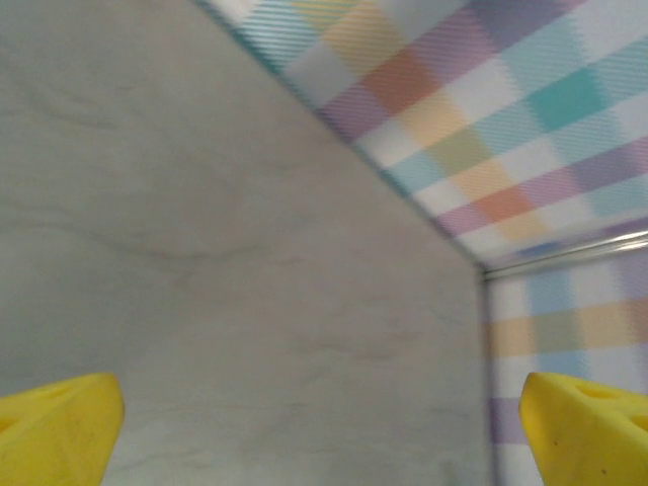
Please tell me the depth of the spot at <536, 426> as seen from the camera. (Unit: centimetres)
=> 8.8 cm.
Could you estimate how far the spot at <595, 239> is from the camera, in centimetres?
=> 82.6 cm.
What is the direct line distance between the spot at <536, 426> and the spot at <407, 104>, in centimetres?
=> 61.1 cm.
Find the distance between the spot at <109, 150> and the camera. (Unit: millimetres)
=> 376 mm.
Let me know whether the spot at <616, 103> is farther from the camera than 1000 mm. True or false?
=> False.
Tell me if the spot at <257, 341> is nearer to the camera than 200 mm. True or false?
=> False.
